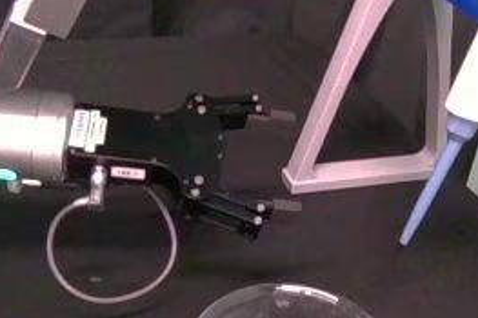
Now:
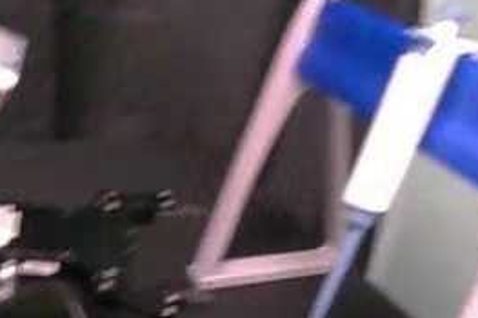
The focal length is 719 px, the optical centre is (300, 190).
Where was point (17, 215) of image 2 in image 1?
[103, 120]
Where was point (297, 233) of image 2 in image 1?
[395, 137]
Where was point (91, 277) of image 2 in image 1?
[181, 182]
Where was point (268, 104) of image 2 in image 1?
[368, 0]
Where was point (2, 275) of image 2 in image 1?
[93, 179]
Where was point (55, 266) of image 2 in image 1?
[142, 172]
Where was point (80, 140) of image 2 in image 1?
[177, 36]
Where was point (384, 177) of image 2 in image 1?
out of view
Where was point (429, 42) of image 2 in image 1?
out of view
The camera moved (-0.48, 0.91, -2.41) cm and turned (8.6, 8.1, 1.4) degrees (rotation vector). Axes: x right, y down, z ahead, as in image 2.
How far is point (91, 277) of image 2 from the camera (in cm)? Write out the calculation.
Same point in image 1: (181, 182)
Lens distortion: small
With the camera's turn undone = (181, 182) rotated by (-8.6, -8.1, -1.4) degrees = (73, 297)
Disparity in y = 297 − 277 = 20 px
Pixels from centre = 297 − 190 = 107 px
Depth = (focal length × move down − pixels from centre × move ahead) / disparity = (719 × 0.91 − 107 × (-2.41)) / 20 = (654.29 − (-257.87)) / 20 = 912.16 / 20 = 45.6 cm
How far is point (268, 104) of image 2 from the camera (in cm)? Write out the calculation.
Same point in image 1: (368, 0)
Lens distortion: small
With the camera's turn undone = (368, 0) rotated by (-8.6, -8.1, -1.4) degrees = (262, 112)
Disparity in y = 112 − 104 = 8 px, too small to triangulate
Estimated depth ≈ 59.9 cm
